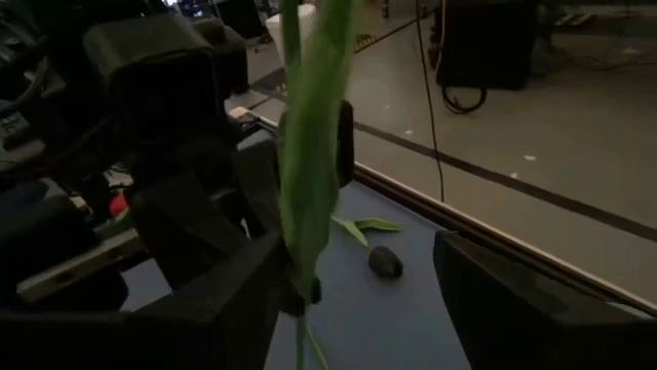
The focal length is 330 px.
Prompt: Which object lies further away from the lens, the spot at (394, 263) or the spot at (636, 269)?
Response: The spot at (636, 269)

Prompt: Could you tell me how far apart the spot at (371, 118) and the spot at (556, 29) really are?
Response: 1.512 metres

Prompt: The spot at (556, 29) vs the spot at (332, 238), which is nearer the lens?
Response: The spot at (332, 238)

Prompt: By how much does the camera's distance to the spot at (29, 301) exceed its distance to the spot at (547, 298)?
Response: 0.077 metres

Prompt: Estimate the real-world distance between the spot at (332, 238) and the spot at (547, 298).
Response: 0.440 metres

